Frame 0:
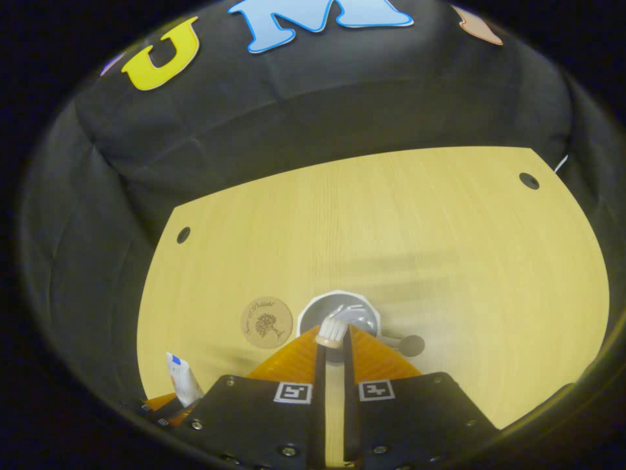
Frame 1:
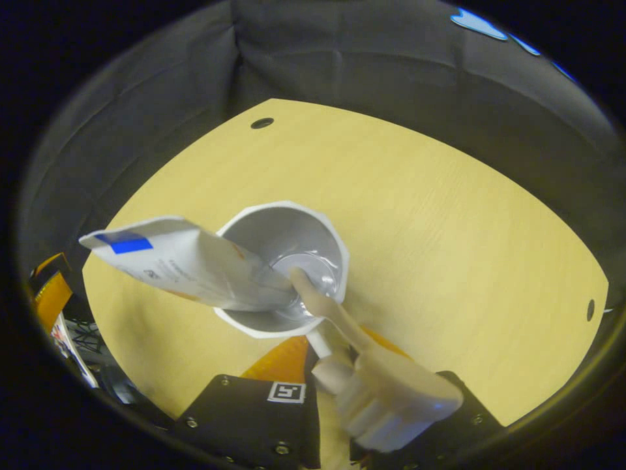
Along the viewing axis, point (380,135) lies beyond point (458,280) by 139 mm.
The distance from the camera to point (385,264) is 222 mm.
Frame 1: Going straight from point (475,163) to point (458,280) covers 253 mm.
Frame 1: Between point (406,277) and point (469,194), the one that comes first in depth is point (406,277).
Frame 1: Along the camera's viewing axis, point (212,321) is 222 mm out.
